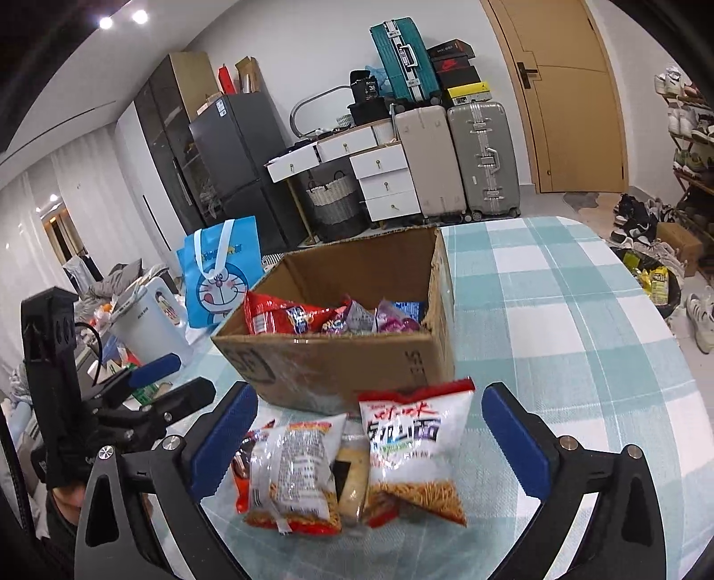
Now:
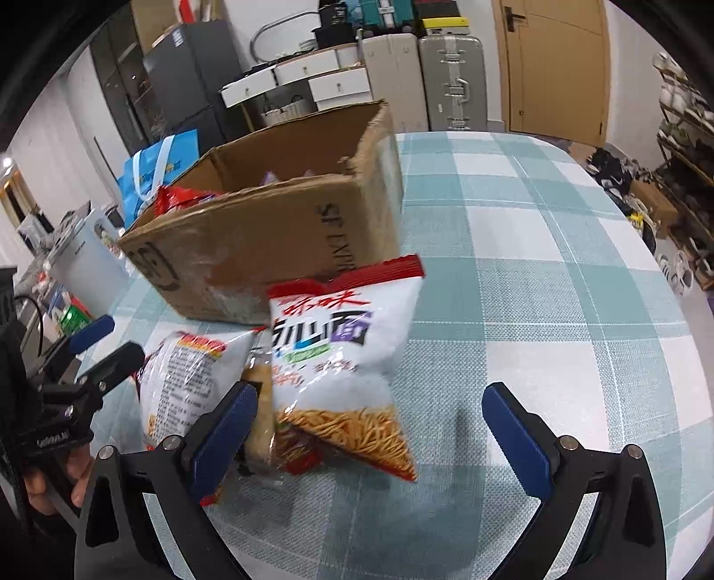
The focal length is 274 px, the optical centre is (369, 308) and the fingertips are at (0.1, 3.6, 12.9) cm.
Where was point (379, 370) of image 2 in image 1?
[445, 456]
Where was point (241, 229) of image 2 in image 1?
[340, 357]
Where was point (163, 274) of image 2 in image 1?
[258, 371]
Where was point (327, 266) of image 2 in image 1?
[406, 384]
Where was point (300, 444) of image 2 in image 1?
[385, 504]
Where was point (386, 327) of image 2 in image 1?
[450, 428]
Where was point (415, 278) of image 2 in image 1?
[468, 392]
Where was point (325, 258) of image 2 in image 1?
[405, 380]
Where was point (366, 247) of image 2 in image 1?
[436, 374]
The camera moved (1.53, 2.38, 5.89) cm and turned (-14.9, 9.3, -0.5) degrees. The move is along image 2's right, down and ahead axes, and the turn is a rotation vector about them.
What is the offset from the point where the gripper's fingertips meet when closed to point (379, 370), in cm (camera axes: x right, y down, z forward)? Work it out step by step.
In image 1: (445, 456)
Lens distortion: too large to triangulate
Depth ≈ 10.5 cm
Right of the camera = (x - centre x) · depth / focal length = (379 - 369) · 10.5 / 274 = 0.4 cm
Down from the camera = (y - centre y) · depth / focal length = (370 - 308) · 10.5 / 274 = 2.4 cm
From the fingertips = (right, down, depth) - fingertips = (0.4, 2.4, 10.5) - (0.1, 3.6, 12.9) = (0.3, -1.2, -2.4) cm
If I closed now, would that point be between the fingertips? maybe
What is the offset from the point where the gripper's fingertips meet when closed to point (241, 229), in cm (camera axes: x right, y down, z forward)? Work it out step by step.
In image 1: (340, 357)
Lens distortion: too large to triangulate
Depth ≈ 11.5 cm
Right of the camera ≈ -6.0 cm
Down from the camera ≈ -3.7 cm
From the fingertips = (right, down, depth) - fingertips = (-6.0, -3.7, 11.5) - (0.1, 3.6, 12.9) = (-6.1, -7.3, -1.4) cm
If I closed now, would that point be between the fingertips? no
